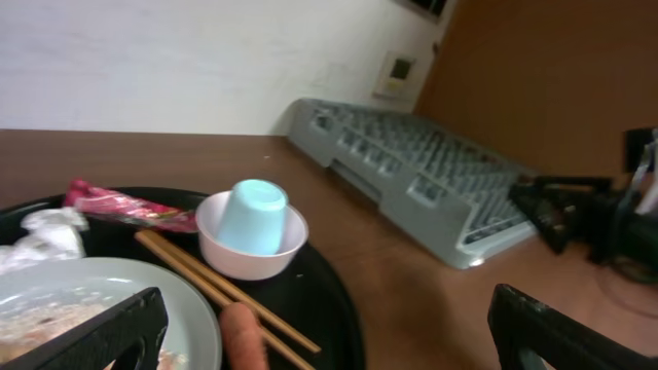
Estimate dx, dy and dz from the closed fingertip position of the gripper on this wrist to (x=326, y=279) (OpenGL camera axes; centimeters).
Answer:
(-0.4, -7.4, -29.1)

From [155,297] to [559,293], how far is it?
667mm

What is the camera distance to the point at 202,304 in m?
0.286

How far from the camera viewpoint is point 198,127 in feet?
2.143

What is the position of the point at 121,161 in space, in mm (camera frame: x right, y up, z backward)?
(-306, 35, -485)

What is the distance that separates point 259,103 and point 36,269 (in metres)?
0.517

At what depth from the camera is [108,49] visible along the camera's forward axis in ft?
1.616

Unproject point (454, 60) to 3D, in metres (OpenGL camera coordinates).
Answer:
(0.375, 0.379, -1.003)

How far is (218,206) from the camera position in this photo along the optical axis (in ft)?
1.254

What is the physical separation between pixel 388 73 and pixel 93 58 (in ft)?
2.250

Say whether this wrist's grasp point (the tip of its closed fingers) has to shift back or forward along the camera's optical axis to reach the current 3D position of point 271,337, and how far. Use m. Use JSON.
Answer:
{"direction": "forward", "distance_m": 0.206}

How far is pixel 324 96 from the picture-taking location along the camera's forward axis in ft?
2.700

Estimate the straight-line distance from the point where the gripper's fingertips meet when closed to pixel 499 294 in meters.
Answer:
0.048

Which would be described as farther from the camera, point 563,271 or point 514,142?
point 514,142

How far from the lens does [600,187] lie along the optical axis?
37.8 centimetres

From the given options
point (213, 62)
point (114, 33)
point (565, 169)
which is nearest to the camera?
point (114, 33)

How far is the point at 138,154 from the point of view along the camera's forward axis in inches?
20.38

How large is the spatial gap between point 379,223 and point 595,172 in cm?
61.2

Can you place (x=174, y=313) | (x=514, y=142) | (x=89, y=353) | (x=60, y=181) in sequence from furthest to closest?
(x=514, y=142) > (x=60, y=181) > (x=174, y=313) > (x=89, y=353)

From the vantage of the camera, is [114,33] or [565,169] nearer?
[114,33]

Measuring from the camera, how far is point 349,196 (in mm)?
630

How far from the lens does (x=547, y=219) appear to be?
1.099ft

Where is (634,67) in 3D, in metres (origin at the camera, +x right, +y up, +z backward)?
(0.681, 0.265, -0.740)

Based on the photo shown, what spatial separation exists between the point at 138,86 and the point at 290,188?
0.301m

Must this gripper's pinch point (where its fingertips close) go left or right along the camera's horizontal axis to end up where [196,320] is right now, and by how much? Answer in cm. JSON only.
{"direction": "left", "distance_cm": 11.2}

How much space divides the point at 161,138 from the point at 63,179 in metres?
0.201

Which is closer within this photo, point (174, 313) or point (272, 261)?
point (174, 313)
